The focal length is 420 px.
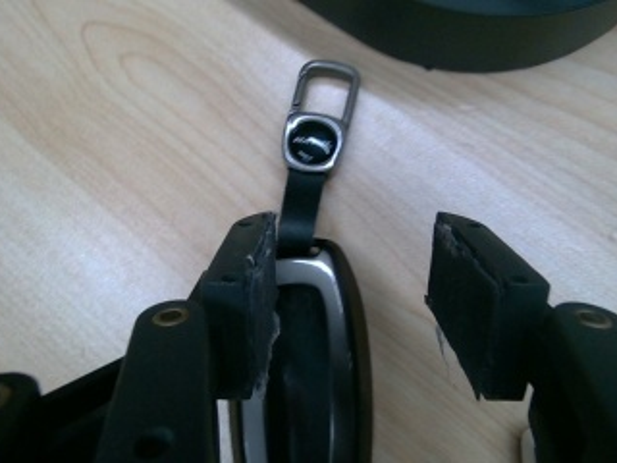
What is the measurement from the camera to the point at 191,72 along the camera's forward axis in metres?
0.153

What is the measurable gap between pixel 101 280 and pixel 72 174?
0.040m

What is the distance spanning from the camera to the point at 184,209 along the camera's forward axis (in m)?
0.143

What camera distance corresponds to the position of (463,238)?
8.8 cm

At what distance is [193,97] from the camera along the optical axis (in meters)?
0.151

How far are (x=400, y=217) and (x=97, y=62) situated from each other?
12.4 centimetres

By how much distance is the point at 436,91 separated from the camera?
0.477 ft

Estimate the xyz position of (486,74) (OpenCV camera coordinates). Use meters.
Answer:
(0.063, -0.055, 0.145)

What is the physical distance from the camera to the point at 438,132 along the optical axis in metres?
0.143

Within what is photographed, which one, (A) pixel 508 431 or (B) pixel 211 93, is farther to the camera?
(B) pixel 211 93

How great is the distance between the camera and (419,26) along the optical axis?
128 mm

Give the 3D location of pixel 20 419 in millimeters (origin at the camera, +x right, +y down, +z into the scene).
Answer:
(-36, 24, 53)

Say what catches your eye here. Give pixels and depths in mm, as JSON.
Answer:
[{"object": "black car key fob", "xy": [326, 338], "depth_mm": 102}]

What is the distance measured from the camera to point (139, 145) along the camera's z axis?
0.149 metres

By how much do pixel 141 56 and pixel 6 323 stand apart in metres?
0.103

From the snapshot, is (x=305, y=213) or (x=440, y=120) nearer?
(x=305, y=213)

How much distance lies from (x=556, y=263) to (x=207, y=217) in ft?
0.377
